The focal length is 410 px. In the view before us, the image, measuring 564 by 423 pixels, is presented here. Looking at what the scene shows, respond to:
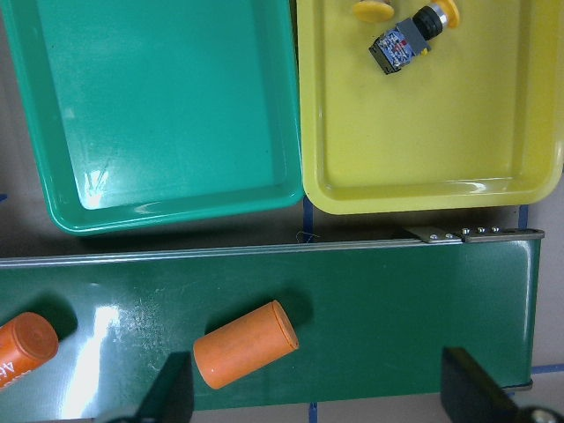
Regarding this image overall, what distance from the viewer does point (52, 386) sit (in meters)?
0.37

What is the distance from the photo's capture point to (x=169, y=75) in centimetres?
39.3

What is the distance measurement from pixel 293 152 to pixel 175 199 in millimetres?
128

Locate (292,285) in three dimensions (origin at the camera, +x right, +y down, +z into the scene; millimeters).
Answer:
(4, 69, 368)

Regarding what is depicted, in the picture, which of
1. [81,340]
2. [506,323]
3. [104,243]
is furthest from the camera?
[104,243]

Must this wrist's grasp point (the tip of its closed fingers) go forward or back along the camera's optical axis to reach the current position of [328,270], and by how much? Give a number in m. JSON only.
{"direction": "forward", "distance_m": 0.208}

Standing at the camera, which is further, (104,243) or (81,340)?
(104,243)

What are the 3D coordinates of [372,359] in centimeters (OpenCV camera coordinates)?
(8.0, 14.2, 38.5)

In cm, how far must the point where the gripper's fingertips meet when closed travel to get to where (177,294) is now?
23.1

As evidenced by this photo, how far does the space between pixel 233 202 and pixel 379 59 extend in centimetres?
19.8

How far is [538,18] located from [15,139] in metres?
0.53

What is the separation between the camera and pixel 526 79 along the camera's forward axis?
0.41 metres

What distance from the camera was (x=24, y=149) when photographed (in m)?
0.40

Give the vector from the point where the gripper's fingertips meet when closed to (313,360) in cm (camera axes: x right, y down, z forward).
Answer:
(1.4, 8.3, 22.3)

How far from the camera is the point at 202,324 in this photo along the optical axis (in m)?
0.37

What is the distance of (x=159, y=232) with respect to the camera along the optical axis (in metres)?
0.42

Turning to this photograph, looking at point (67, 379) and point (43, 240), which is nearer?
point (67, 379)

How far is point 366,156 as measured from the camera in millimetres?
420

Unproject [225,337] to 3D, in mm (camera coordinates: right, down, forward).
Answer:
(-54, 111, 353)

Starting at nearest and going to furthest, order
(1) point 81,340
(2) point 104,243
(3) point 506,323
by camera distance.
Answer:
(1) point 81,340 → (3) point 506,323 → (2) point 104,243

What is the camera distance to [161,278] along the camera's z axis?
359 mm

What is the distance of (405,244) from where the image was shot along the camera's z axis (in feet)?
1.22

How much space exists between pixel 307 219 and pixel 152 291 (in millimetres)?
169

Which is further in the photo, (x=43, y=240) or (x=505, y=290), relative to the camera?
(x=43, y=240)

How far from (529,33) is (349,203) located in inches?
9.73

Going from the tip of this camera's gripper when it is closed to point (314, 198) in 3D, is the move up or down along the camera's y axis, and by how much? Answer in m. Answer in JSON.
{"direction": "up", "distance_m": 0.070}

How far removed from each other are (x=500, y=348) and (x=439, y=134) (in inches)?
8.66
